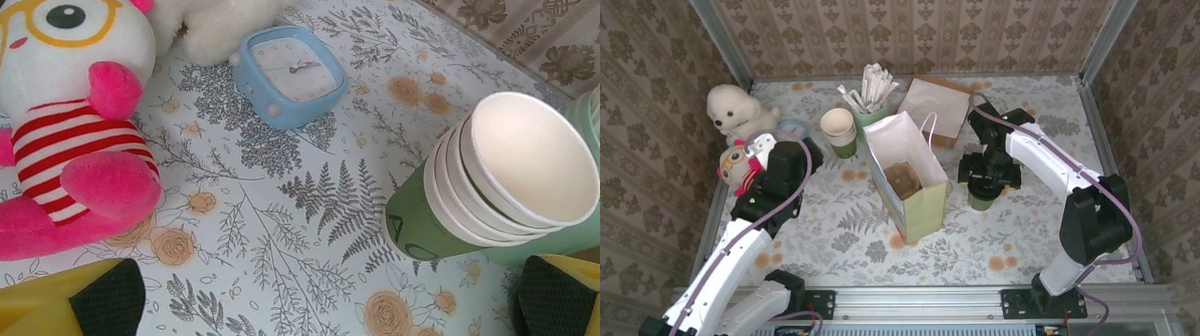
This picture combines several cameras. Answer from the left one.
Q: how much left or right till im lined up with the pink-striped toy at pixel (x=69, y=122)
A: 6.3 inches to the left
Q: The blue clock at pixel (x=290, y=73) is to the right of the end effector, true?
A: no
Q: From the tips of the fingers, how far forward along the approach axis is the blue clock at pixel (x=290, y=73)?
A: 11.0 inches
Q: How far in front of the tool tip does the pink-striped toy at pixel (x=69, y=122) sit along the tool axis, ignoring sideways offset?
A: 5.9 inches
